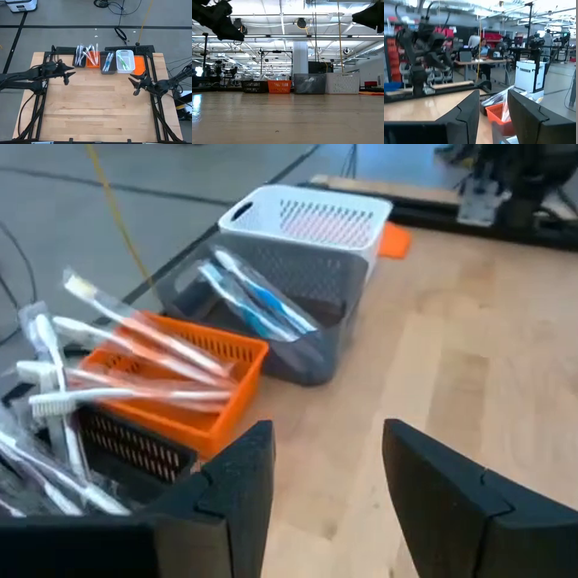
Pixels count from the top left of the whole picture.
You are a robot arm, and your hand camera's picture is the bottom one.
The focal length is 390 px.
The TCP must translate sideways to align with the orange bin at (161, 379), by 12.8 cm to the left.
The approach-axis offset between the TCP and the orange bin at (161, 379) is 23.4 cm.
